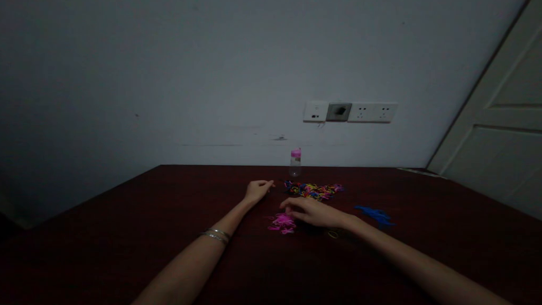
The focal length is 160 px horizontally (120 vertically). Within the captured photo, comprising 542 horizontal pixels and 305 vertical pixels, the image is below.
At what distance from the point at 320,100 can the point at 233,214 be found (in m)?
0.576

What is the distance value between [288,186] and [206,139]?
42.7 cm

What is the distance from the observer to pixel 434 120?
2.078 ft

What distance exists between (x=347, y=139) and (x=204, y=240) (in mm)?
660

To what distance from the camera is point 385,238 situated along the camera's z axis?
0.247 metres

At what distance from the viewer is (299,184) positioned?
0.545 metres

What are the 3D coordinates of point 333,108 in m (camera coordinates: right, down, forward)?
(0.233, -0.215, 0.626)

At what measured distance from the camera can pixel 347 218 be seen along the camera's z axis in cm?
27.8

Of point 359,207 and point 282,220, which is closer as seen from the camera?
point 282,220

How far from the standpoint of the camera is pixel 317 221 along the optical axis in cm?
29.5

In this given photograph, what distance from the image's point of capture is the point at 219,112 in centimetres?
67.6

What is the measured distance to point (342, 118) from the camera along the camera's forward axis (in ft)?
2.113

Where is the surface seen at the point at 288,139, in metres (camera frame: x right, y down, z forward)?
(0.075, -0.071, 0.705)

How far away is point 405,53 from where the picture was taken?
1.905ft

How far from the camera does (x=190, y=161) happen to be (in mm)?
713

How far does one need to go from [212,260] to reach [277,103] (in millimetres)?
636

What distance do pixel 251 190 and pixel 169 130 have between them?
0.517 metres

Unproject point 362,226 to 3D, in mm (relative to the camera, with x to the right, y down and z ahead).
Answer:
(159, 169, 265)

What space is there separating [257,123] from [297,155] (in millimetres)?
243
